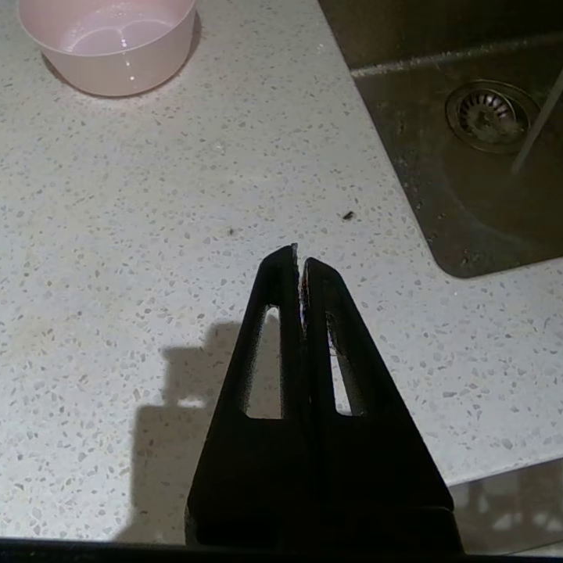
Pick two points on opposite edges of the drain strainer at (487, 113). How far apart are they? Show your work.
True size ≈ 10.1 cm
Edges: (450, 96), (526, 131)
Apparent size = √((526 − 450)² + (131 − 96)²) = 84 px
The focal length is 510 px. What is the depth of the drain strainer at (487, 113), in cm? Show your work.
Depth = focal length × true size / apparent size = 510 × 10.1 / 84 = 61.3 cm
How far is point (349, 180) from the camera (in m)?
0.319
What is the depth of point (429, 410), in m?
0.255
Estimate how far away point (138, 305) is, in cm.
28.9
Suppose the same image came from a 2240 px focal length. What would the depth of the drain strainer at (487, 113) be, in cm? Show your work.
Depth = focal length × true size / apparent size = 2240 × 10.1 / 84 = 269.3 cm
